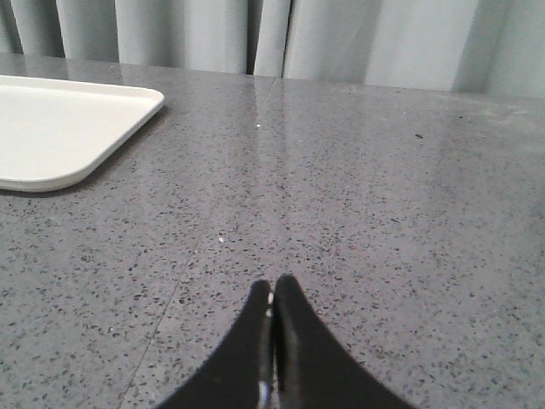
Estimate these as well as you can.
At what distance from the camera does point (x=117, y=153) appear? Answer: 352 millimetres.
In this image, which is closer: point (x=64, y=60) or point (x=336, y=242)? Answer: Point (x=336, y=242).
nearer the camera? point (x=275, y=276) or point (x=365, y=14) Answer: Point (x=275, y=276).
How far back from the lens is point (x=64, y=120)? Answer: 403 millimetres.
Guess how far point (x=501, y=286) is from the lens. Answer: 237 millimetres.
